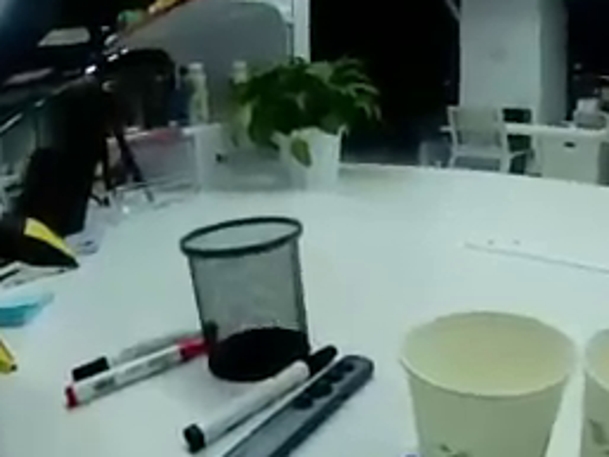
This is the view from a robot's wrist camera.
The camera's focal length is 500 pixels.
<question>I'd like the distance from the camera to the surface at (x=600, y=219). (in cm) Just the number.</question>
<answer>71.1</answer>
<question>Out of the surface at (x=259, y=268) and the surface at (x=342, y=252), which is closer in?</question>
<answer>surface at (x=259, y=268)</answer>
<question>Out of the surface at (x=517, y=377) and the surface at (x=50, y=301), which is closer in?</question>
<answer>surface at (x=517, y=377)</answer>
